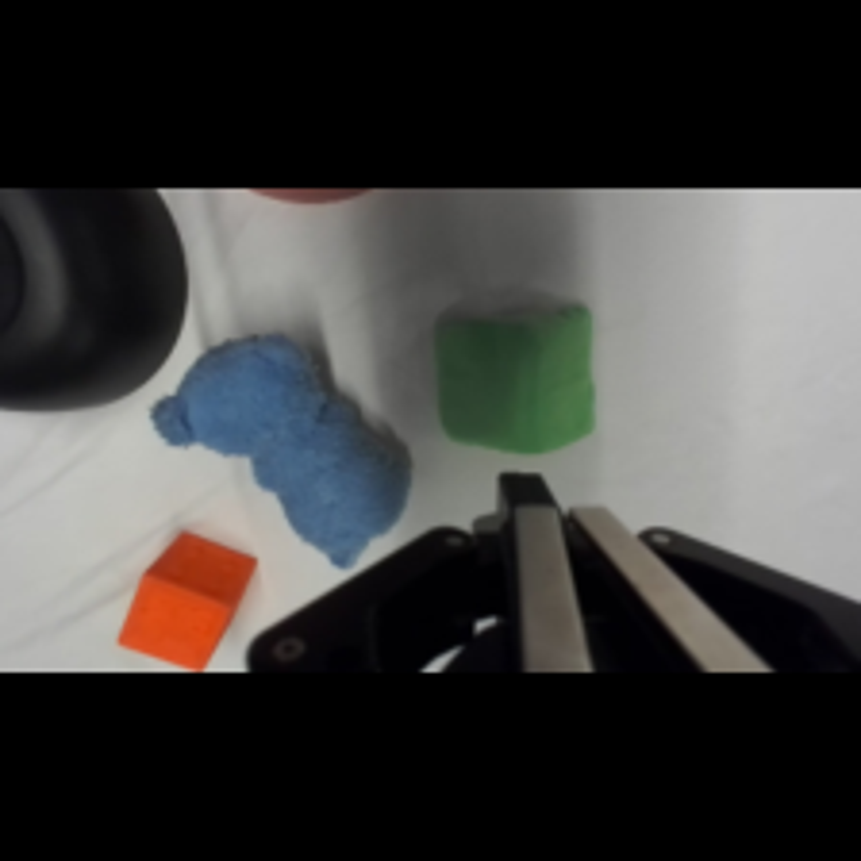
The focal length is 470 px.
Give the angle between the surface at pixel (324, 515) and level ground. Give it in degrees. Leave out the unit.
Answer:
17
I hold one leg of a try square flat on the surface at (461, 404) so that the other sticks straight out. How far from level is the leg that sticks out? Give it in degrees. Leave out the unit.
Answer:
58
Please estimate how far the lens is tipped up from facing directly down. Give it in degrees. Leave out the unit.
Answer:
16
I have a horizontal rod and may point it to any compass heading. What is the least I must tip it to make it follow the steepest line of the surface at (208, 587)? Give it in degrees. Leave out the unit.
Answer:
82
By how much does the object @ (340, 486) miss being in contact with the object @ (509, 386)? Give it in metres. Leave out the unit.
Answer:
0.030
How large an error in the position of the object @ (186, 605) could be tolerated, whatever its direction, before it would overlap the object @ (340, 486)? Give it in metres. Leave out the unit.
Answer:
0.063
